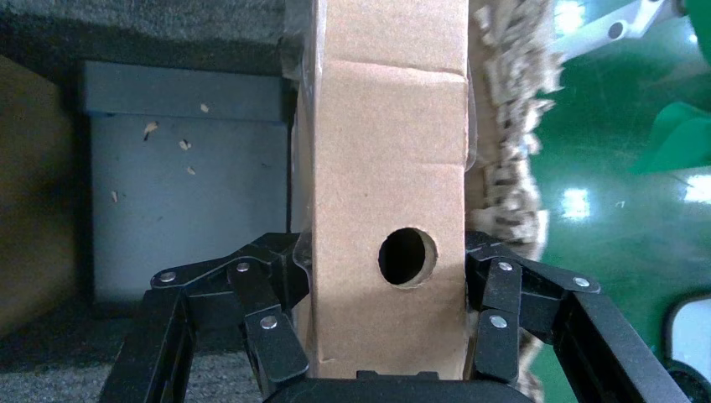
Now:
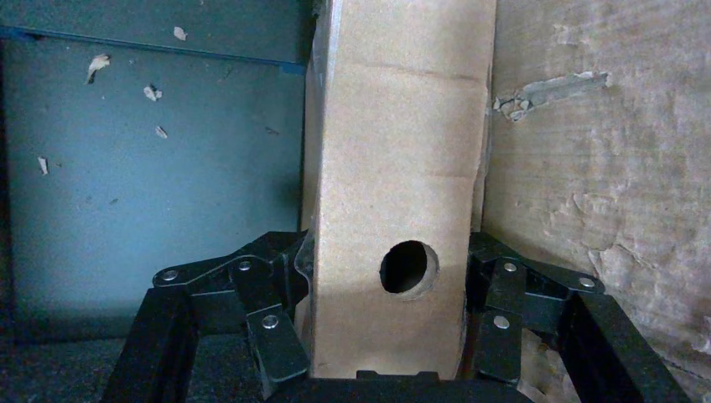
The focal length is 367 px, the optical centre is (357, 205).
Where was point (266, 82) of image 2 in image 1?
[260, 133]
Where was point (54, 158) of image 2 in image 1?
[121, 191]
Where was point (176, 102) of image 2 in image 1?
[200, 150]
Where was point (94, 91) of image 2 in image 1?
[147, 145]
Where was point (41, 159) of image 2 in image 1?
[113, 192]
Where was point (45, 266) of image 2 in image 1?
[115, 265]
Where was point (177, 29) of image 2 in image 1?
[202, 105]
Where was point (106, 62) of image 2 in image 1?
[155, 126]
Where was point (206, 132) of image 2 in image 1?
[221, 169]
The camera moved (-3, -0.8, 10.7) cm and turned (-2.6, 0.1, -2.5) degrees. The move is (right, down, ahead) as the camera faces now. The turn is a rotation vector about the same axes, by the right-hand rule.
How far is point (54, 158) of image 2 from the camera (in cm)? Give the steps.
In image 1: (121, 191)
Lens distortion: small
Corrected for the turn = (121, 191) rotated by (2.6, -0.1, 2.5) degrees = (120, 164)
Shift in x = 120 − 54 = 66 px
Pixels from centre = 120 − 357 = -237 px
Depth = (focal length × move right − pixels from centre × move ahead) ÷ shift = (367 × (-3) − (-237) × 10.7) ÷ 66 = (-1101 − (-2535.9)) ÷ 66 = 1434.9 ÷ 66 = 21.7 cm
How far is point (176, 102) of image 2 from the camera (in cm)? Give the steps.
In image 1: (200, 150)
Lens distortion: small
Corrected for the turn = (200, 150) rotated by (2.6, -0.1, 2.5) degrees = (201, 126)
Shift in x = 201 − 176 = 25 px
Pixels from centre = 201 − 357 = -156 px
Depth = (focal length × move right − pixels from centre × move ahead) ÷ shift = (367 × (-3) − (-156) × 10.7) ÷ 25 = (-1101 − (-1669.2)) ÷ 25 = 568.2 ÷ 25 = 22.7 cm
